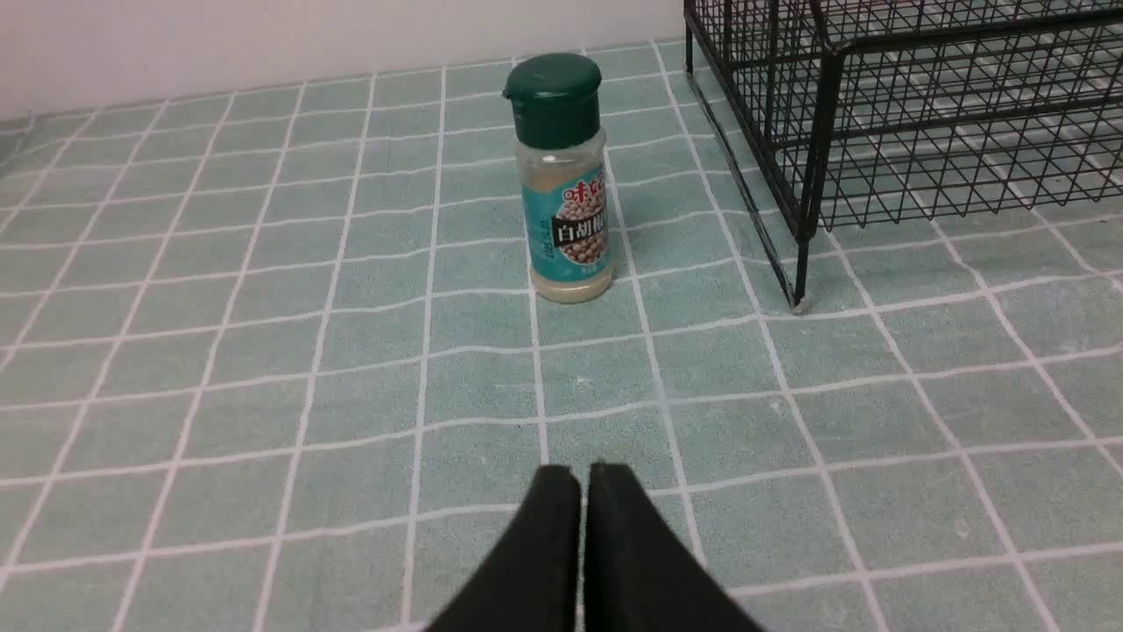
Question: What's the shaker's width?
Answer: About 1.4 inches.

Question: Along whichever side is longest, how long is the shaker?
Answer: I'd guess 4.2 inches.

